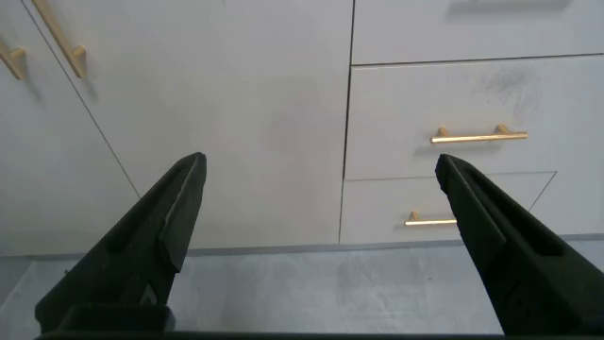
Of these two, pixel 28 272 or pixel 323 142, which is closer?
pixel 323 142

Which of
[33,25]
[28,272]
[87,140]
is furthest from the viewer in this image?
[28,272]

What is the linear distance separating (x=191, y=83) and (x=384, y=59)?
0.316 meters

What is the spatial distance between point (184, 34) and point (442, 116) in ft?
1.462

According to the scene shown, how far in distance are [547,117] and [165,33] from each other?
2.141 ft

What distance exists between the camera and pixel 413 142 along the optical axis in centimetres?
59.2

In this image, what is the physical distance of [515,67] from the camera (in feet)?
1.571

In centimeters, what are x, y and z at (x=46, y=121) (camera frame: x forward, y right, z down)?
(59.4, -48.8, -9.1)

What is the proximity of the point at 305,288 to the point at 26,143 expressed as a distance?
67.5 cm

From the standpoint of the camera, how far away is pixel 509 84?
1.639 feet

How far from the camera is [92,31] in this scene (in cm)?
46.3

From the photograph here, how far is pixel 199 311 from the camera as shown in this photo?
727 millimetres

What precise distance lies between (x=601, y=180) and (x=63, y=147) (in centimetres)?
113.9

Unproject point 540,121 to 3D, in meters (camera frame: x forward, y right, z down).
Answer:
(0.550, 0.431, -0.085)

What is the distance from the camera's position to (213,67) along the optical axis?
1.622 feet

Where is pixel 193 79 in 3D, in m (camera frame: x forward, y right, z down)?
(0.511, -0.175, -0.147)

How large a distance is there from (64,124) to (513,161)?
35.27 inches

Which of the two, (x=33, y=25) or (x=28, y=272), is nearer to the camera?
(x=33, y=25)

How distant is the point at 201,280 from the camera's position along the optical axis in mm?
777

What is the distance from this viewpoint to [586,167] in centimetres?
63.2

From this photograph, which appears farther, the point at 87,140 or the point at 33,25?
the point at 87,140

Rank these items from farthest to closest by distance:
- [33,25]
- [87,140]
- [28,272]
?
[28,272] > [87,140] > [33,25]

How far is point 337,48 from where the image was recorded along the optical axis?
1.526 feet
